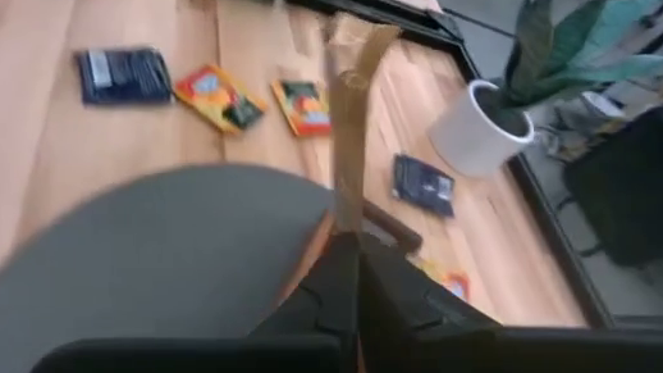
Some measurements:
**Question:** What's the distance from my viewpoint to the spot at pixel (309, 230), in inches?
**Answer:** 14.0 in

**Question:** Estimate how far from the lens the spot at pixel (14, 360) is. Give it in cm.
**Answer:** 21.8 cm

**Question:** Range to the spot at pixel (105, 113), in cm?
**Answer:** 32.8 cm

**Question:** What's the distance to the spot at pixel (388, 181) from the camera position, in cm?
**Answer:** 43.9 cm

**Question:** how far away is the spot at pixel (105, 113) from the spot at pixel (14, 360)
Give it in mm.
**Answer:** 190 mm

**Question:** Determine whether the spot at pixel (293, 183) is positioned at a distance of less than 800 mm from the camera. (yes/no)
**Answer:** Yes

